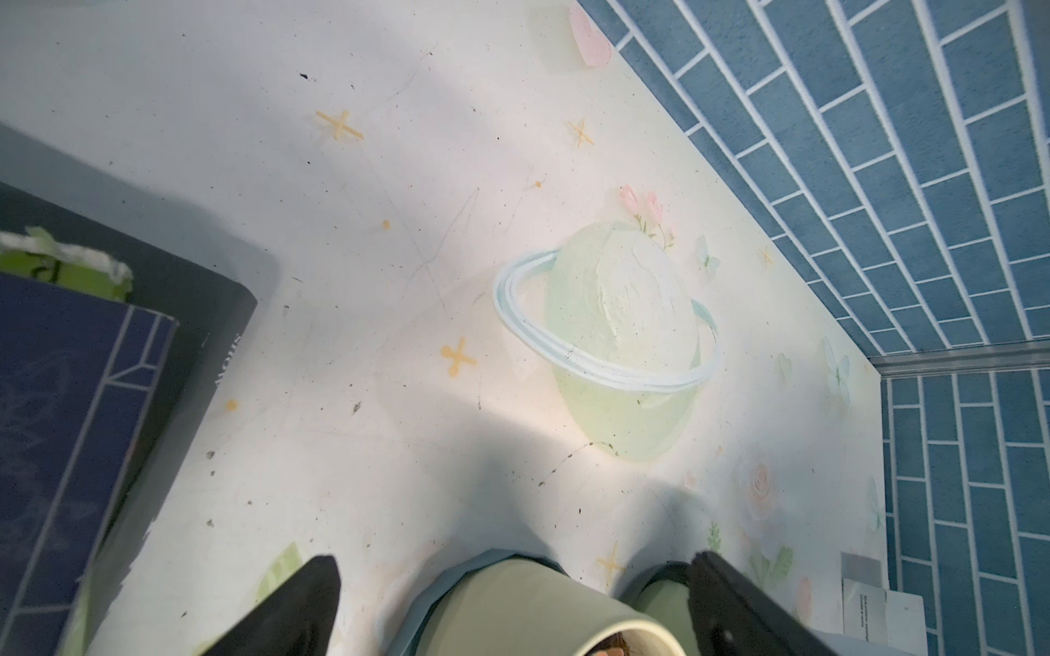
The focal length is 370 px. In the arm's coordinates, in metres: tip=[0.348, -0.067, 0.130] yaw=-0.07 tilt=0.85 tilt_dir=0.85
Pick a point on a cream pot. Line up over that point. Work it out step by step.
Cream pot: pixel (528, 602)
Where the gripper would land: (384, 489)
Offset right in the image ≈ 0.047 m
Offset up in the image ≈ -0.040 m
Image right, in the arm's axes = (cos(yaw), sin(yaw)) = (cos(-0.07), sin(-0.07)) = (0.998, -0.070)
Image up, in the arm's axes = (-sin(yaw), cos(yaw)) = (0.070, 0.998)
Move = offset right * image right + offset up * image up = 0.047 * (0.998, -0.070) + (-0.040) * (0.070, 0.998) = (0.044, -0.043) m
Goal = tip + move = (0.348, -0.067) + (0.044, -0.043) = (0.392, -0.110) m
Distance to move = sqrt(0.044^2 + (-0.043)^2) = 0.062 m
Lined up before the move (within 0.02 m)? 0.062 >= 0.02, so no
